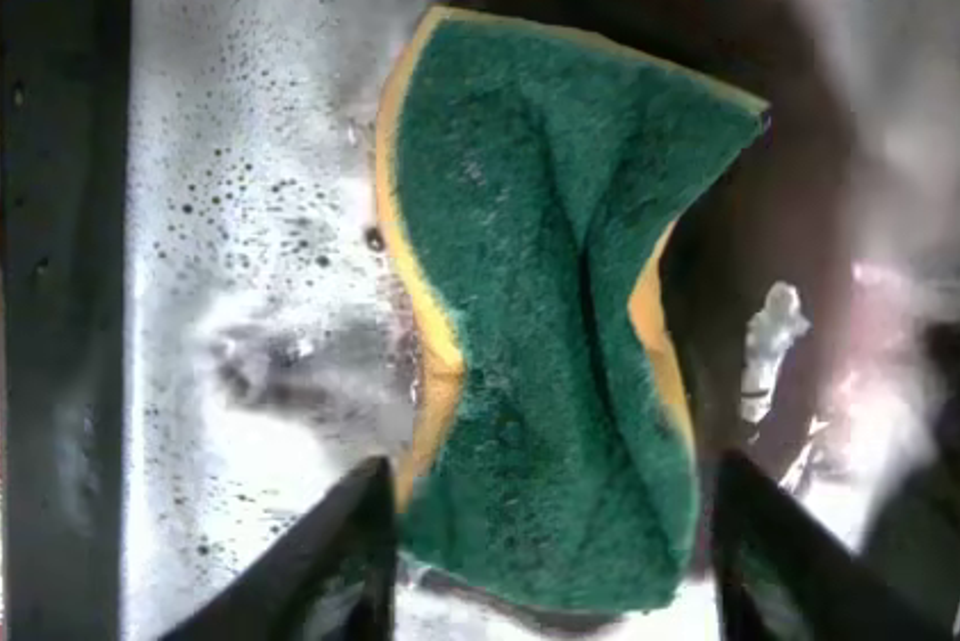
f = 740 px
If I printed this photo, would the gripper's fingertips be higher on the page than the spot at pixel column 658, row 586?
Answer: yes
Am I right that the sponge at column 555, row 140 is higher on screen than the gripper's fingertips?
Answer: yes
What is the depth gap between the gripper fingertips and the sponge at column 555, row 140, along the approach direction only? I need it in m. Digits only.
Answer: 0.04
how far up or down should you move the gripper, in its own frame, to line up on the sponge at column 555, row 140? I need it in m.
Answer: 0.03 up
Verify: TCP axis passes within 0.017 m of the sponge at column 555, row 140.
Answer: no
